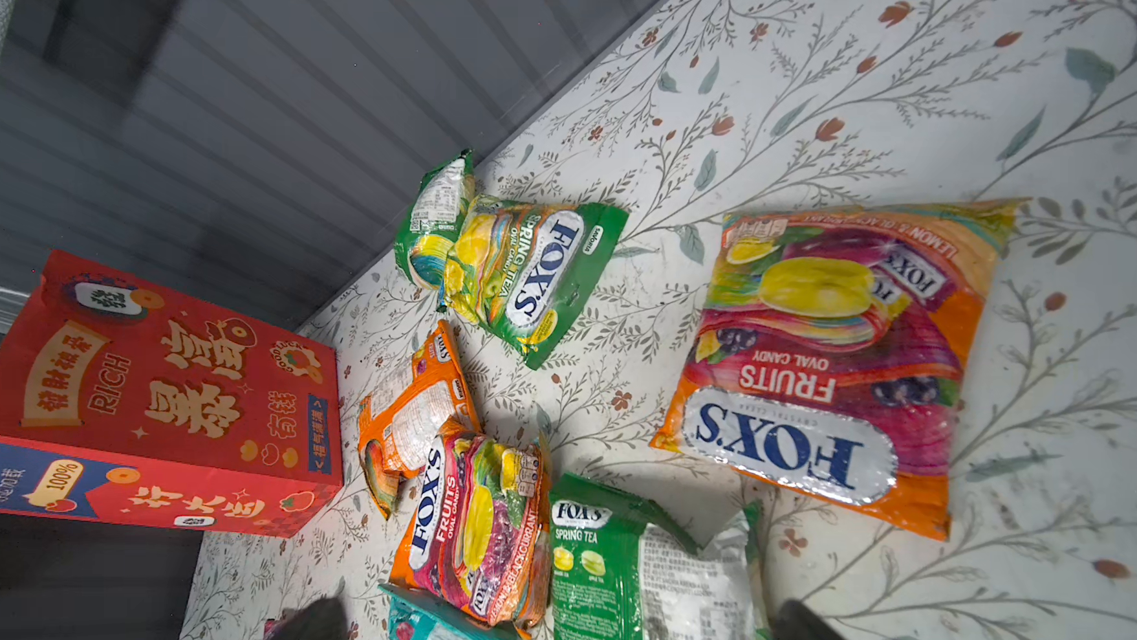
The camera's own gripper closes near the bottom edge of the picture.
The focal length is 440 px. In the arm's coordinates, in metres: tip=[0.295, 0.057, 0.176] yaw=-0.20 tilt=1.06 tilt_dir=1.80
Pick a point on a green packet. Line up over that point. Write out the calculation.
Green packet: pixel (526, 261)
Going straight down, the gripper lands at: (741, 617)
Gap right in the picture ≈ -0.125 m
Gap up in the picture ≈ 0.233 m
Picture right, in the arm's axes = (cos(yaw), sin(yaw)) = (cos(-0.20), sin(-0.20)) = (0.980, -0.199)
Picture up, in the arm's axes = (-sin(yaw), cos(yaw)) = (0.199, 0.980)
Move = gap right × picture right + gap up × picture up = -0.125 × (0.980, -0.199) + 0.233 × (0.199, 0.980) = (-0.076, 0.253) m
Goal = tip + move = (0.295, 0.057) + (-0.076, 0.253) = (0.219, 0.310) m
Distance to move = √((-0.076)² + 0.253²) = 0.264 m
Lined up before the move (within 0.02 m)? 0.264 ≥ 0.02, so no
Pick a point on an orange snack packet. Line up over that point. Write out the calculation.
Orange snack packet: pixel (474, 547)
Going straight down, the gripper lands at: (741, 617)
Gap right in the picture ≈ -0.166 m
Gap up in the picture ≈ 0.036 m
Picture right, in the arm's axes = (cos(yaw), sin(yaw)) = (cos(-0.20), sin(-0.20)) = (0.980, -0.199)
Picture up, in the arm's axes = (-sin(yaw), cos(yaw)) = (0.199, 0.980)
Move = gap right × picture right + gap up × picture up = -0.166 × (0.980, -0.199) + 0.036 × (0.199, 0.980) = (-0.156, 0.068) m
Goal = tip + move = (0.295, 0.057) + (-0.156, 0.068) = (0.139, 0.125) m
Distance to move = √((-0.156)² + 0.068²) = 0.170 m
Lined up before the move (within 0.02 m)? 0.170 ≥ 0.02, so no
